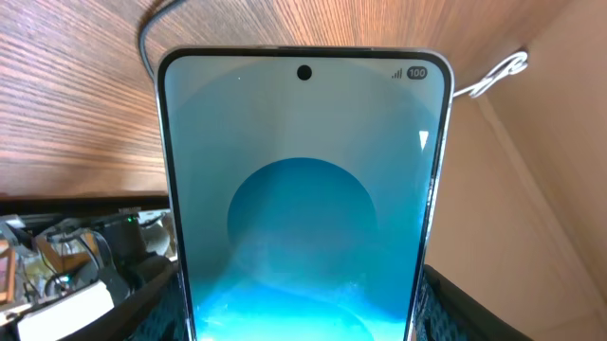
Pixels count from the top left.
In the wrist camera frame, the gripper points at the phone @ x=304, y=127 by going up.
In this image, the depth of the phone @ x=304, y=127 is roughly 7.5 cm.
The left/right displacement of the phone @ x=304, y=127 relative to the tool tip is 0.1 cm to the right.
